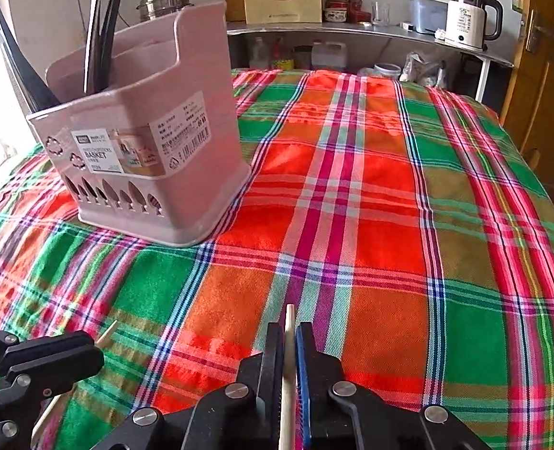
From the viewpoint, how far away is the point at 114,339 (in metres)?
0.141

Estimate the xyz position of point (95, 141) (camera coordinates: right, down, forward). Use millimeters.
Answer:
(-107, -52, 146)

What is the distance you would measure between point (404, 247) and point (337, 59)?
129.3 centimetres

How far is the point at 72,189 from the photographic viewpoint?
0.673ft

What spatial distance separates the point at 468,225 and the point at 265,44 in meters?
1.347

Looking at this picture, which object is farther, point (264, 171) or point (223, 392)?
point (264, 171)

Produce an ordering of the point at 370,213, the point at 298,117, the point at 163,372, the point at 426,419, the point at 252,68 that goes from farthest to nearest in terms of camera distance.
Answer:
the point at 252,68 > the point at 298,117 > the point at 370,213 > the point at 163,372 > the point at 426,419

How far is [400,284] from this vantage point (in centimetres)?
14.8

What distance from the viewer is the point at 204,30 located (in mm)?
135

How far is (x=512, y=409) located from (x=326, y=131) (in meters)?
0.273

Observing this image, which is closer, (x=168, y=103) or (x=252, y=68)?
(x=168, y=103)

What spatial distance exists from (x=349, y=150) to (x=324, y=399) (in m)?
0.219

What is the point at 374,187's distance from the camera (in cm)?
21.1

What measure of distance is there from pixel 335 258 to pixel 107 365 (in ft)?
0.475

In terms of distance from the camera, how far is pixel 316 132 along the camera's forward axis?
0.280 meters

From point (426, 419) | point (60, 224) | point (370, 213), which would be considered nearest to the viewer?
point (426, 419)

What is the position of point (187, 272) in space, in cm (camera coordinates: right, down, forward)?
(-5.4, 2.8, 17.1)

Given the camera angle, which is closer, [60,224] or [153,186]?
[153,186]

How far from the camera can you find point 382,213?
19.0 cm

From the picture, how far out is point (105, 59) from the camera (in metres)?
0.148

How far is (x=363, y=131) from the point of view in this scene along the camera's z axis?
0.280 metres

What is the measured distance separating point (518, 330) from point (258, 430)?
15.3cm

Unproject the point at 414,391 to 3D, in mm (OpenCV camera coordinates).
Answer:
(63, 75, 108)
